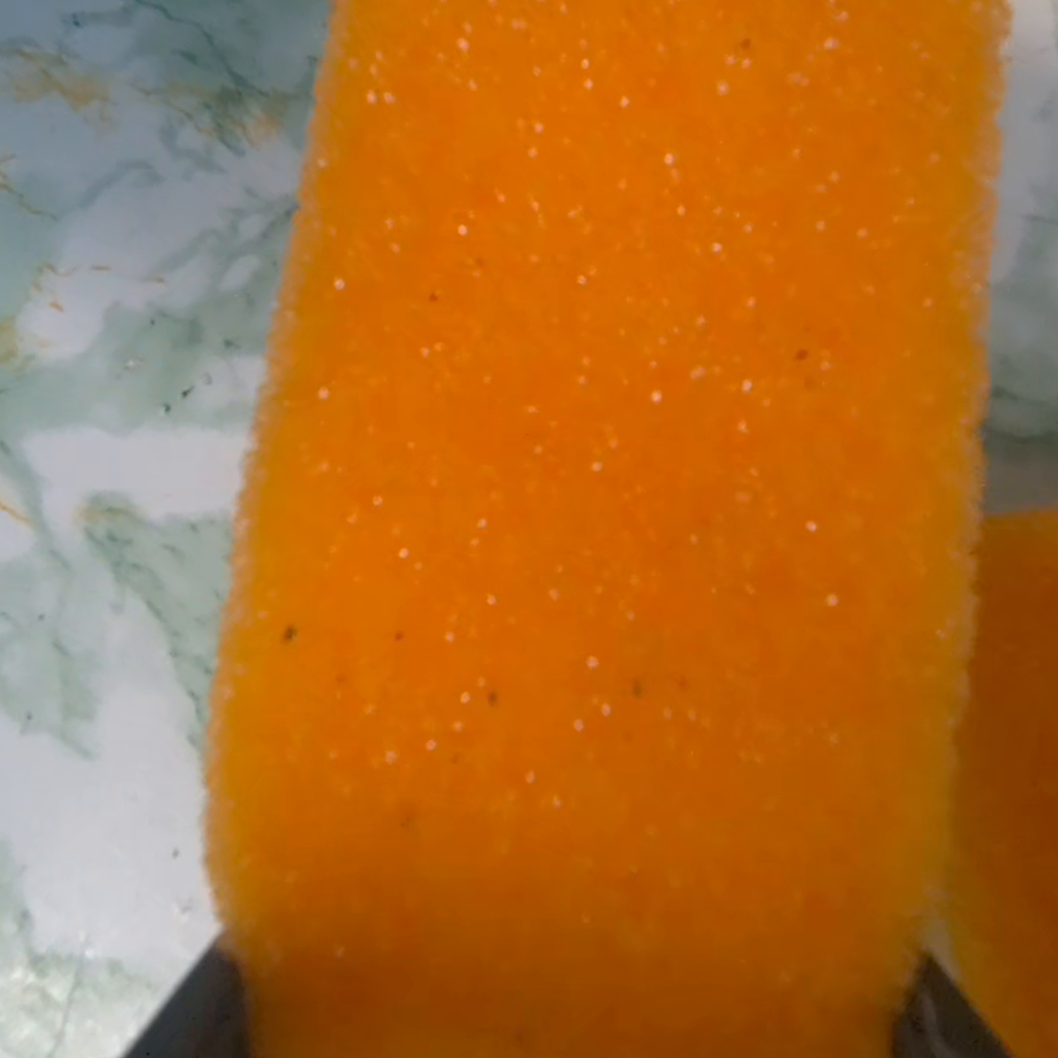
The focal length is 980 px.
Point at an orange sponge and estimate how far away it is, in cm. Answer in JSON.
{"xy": [604, 491], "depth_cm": 9.2}
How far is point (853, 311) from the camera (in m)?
0.096
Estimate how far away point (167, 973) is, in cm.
15.4
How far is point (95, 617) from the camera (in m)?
0.170
